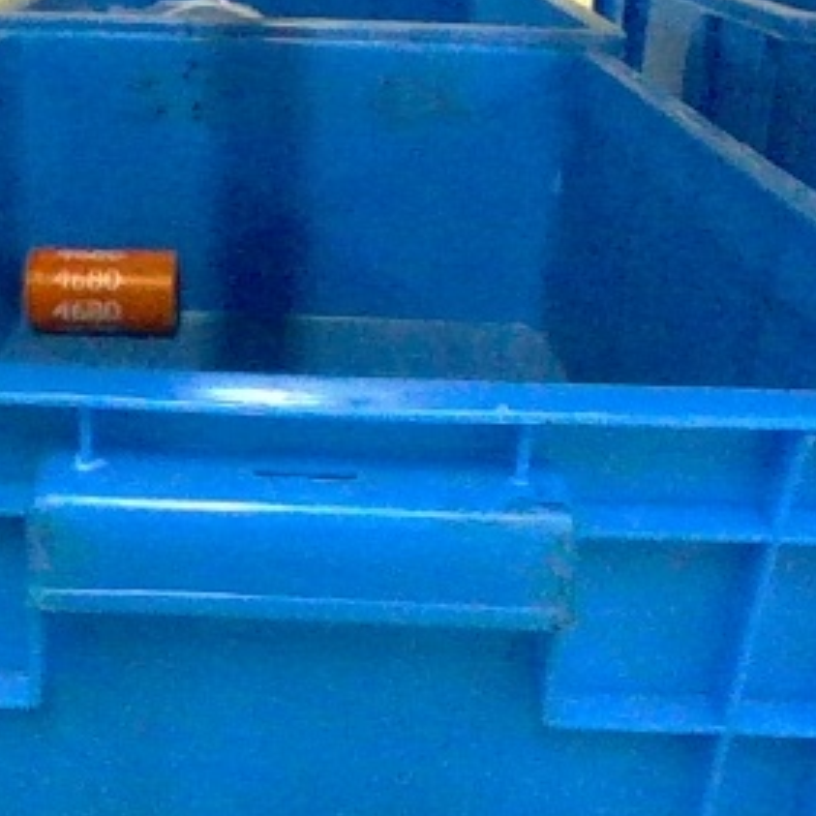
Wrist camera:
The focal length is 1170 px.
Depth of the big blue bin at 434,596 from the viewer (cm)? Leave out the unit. 22.3
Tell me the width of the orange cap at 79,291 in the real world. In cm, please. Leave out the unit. 4.3
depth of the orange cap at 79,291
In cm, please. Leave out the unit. 60.7
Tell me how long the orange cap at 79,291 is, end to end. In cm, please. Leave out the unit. 8.0
